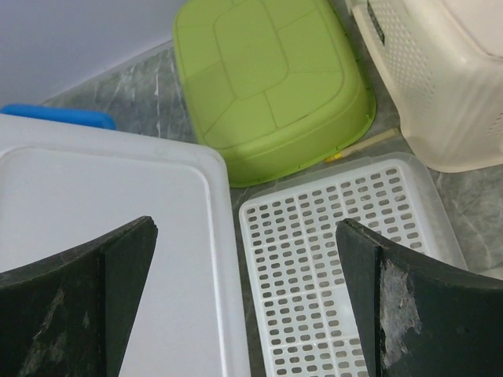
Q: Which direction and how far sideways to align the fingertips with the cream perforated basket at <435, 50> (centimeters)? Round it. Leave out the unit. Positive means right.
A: +15
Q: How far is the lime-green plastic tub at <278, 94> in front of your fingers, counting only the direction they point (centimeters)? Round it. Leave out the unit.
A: 27
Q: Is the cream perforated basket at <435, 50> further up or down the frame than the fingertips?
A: up
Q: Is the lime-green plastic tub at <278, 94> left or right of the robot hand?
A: right
